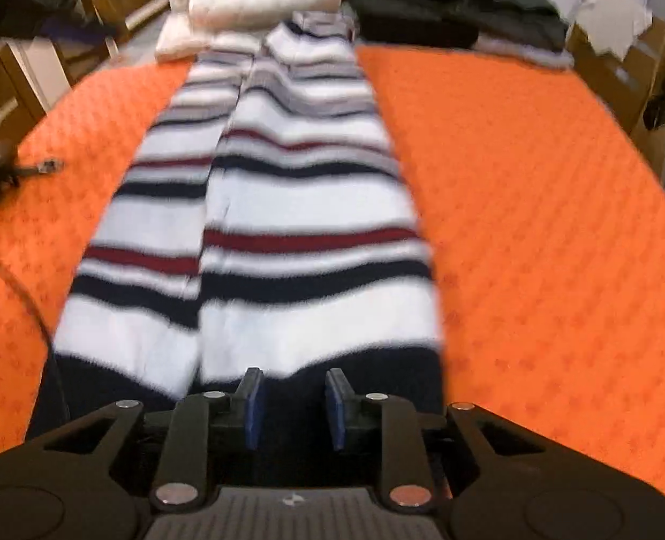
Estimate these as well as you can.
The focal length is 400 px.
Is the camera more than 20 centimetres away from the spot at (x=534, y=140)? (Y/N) Y
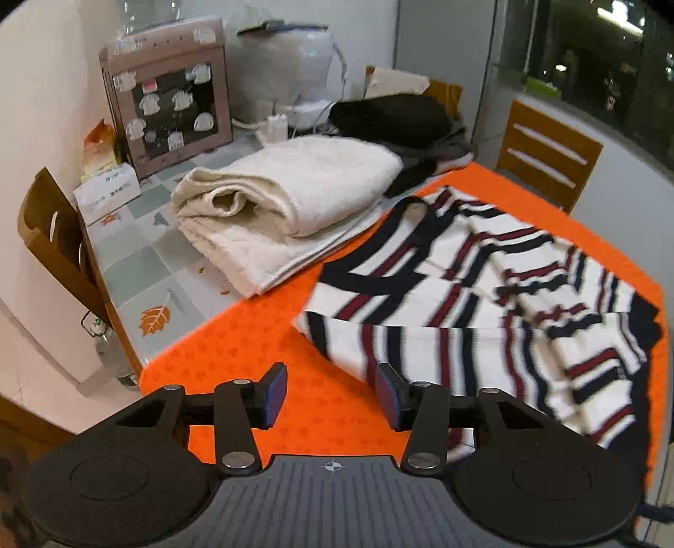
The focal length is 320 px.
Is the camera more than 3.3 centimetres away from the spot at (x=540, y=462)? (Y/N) Y
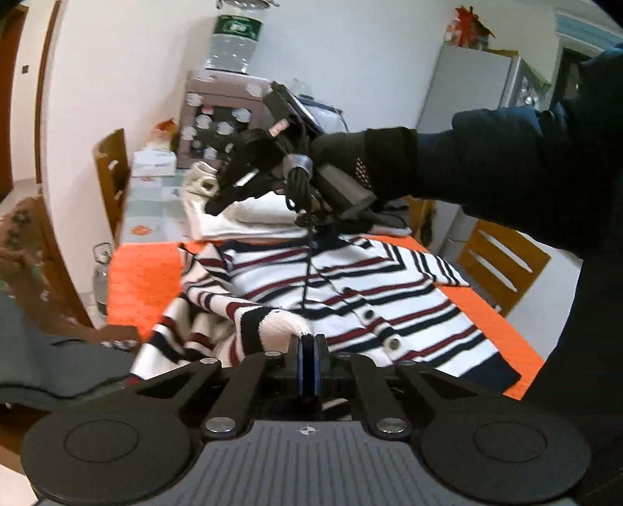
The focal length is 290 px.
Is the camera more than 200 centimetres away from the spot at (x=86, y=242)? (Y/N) N
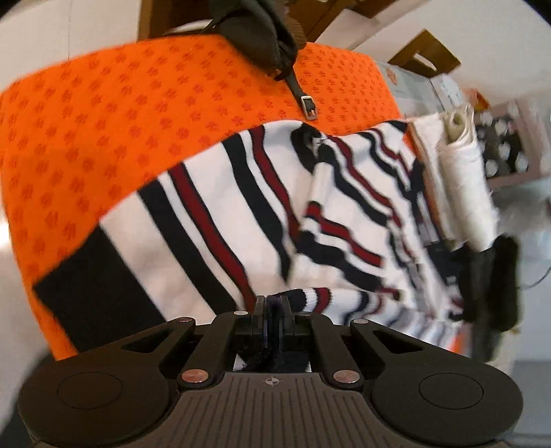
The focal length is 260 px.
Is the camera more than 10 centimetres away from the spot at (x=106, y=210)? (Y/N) Y
